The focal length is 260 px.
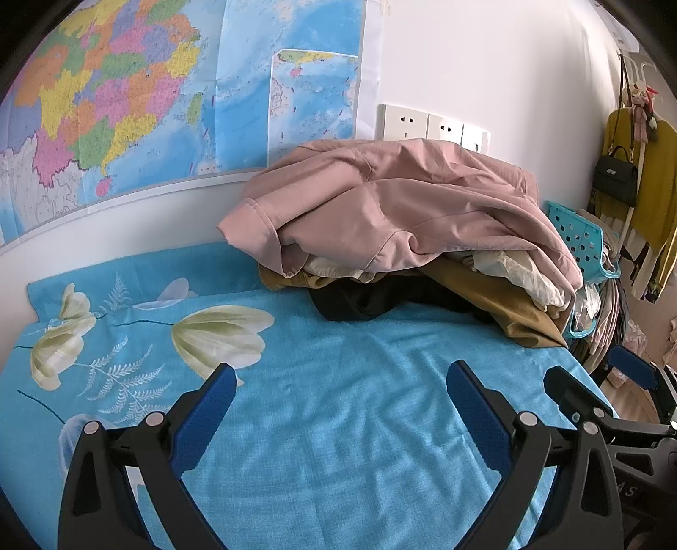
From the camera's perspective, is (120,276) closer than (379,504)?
No

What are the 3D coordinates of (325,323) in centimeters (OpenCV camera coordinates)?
(-1.5, 4.1, 32.2)

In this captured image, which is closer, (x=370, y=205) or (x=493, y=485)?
(x=493, y=485)

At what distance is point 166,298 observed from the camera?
0.362 m

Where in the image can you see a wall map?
(147,93)

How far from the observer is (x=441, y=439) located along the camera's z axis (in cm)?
20.3

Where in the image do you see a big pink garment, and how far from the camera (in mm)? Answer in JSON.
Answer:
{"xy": [401, 207], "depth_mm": 279}

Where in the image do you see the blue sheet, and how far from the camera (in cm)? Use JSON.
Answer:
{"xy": [330, 444], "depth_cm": 19.9}

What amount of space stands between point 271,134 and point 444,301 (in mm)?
348

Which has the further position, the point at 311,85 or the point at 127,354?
the point at 311,85

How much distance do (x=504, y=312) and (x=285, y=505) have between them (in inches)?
12.62

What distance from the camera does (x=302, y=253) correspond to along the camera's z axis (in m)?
0.296

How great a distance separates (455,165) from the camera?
0.307 metres

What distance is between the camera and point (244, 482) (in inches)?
6.21

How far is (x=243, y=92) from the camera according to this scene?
27.6 cm

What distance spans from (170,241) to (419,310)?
1.323 ft

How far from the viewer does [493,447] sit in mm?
62

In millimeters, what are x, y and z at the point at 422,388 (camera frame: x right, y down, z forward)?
(90, 105, 253)

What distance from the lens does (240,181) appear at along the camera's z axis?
35.3cm

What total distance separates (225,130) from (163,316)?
0.906 feet
